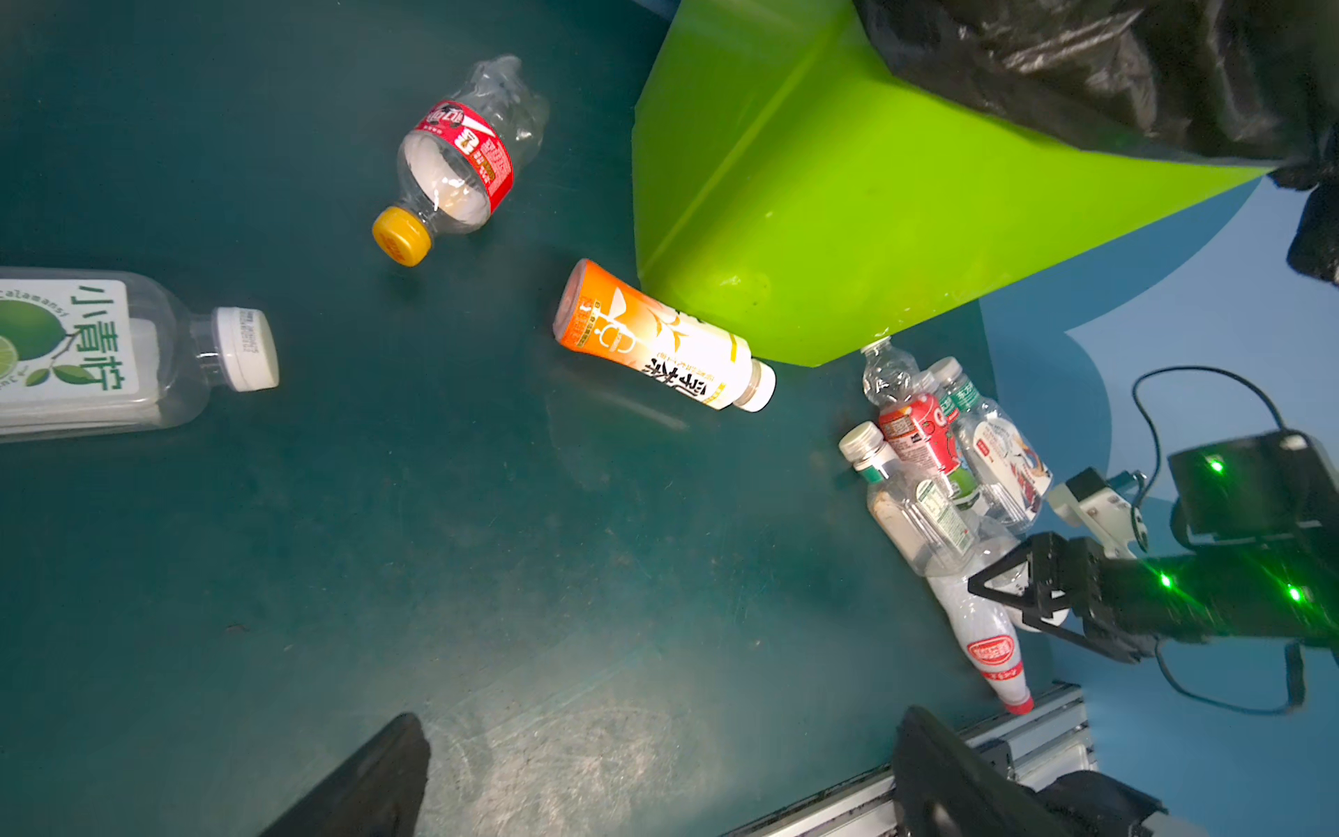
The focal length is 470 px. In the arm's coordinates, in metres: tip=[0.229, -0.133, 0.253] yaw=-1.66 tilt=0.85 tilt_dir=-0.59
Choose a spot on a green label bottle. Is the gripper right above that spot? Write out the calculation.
Green label bottle: pixel (109, 354)
Going straight down, the gripper lands at: (471, 629)
Gap right in the picture ≈ -0.171 m
Gap up in the picture ≈ 0.121 m
Picture right, in the arm's axes = (cos(yaw), sin(yaw)) = (cos(-1.66), sin(-1.66)) = (-0.089, -0.996)
Picture up, in the arm's axes = (-sin(yaw), cos(yaw)) = (0.996, -0.089)
Move = gap right × picture right + gap up × picture up = -0.171 × (-0.089, -0.996) + 0.121 × (0.996, -0.089) = (0.136, 0.160) m
New position = tip + move = (0.229, -0.133) + (0.136, 0.160) = (0.365, 0.027) m
Distance to move = √(0.136² + 0.160²) = 0.210 m
Lined up (within 0.02 m)? 0.210 ≥ 0.02, so no
